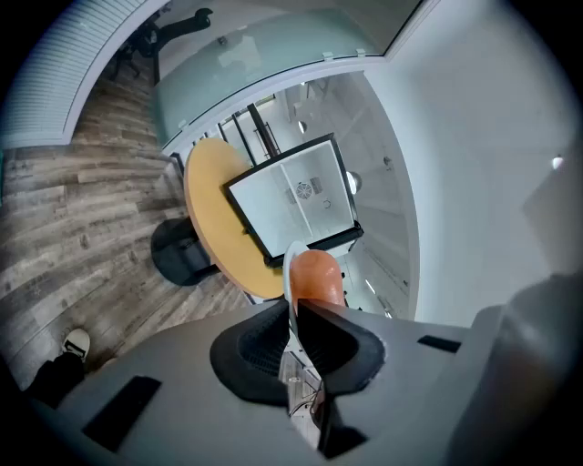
Prompt: Find the real distance, not the image one, between the surface at (240, 160) and the surface at (294, 187). Reply in plain English.
Response: distance from the surface at (240, 160) to the surface at (294, 187) is roughly 447 mm

Prompt: Find the real distance, not the image one, between the surface at (171, 176) and the surface at (292, 176). Reply in plain English.
Response: distance from the surface at (171, 176) to the surface at (292, 176) is roughly 1238 mm

Prompt: Find the real distance, not the image one, between the surface at (266, 187) and the surface at (400, 275). Reply in plain English.
Response: distance from the surface at (266, 187) to the surface at (400, 275) is roughly 4541 mm

Prompt: Which object, the surface at (400, 275) or the surface at (294, 187), has more distance to the camera? Reply in plain English.
Response: Ranking the surface at (400, 275) and the surface at (294, 187) by depth, the farther comes out as the surface at (400, 275).

